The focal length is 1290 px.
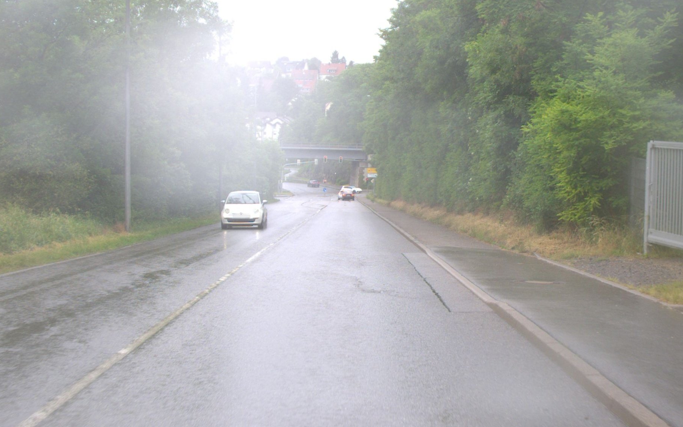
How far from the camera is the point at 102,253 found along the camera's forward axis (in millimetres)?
29481

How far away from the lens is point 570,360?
10860 millimetres

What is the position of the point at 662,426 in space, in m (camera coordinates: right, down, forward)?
(1.93, 1.27, 7.76)

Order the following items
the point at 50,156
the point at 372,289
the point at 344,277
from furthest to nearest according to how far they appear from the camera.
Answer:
the point at 50,156 → the point at 344,277 → the point at 372,289

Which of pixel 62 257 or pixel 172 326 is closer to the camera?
pixel 172 326

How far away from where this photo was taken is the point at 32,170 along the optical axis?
38802mm

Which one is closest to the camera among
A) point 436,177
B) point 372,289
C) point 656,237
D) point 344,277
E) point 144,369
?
point 144,369

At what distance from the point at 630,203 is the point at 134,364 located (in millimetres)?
19413

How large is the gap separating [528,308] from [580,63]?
19055 mm

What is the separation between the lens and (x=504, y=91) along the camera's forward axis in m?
40.3

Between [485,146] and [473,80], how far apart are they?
3.96m

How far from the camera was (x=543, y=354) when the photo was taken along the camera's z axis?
11.8m

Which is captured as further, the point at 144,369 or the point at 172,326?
the point at 172,326

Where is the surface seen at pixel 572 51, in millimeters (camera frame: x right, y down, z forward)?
(5940, -4156, 33235)

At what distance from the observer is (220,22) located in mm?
49911

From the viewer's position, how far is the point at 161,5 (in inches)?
1934

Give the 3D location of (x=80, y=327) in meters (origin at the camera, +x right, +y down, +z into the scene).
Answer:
(-2.79, 1.22, 13.84)

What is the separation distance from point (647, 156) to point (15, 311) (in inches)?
689

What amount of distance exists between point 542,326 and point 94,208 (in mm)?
29947

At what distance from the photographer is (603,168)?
93.4ft

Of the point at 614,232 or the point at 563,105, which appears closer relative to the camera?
the point at 614,232

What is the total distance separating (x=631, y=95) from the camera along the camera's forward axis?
28.4 meters

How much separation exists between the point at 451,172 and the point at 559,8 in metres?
32.8
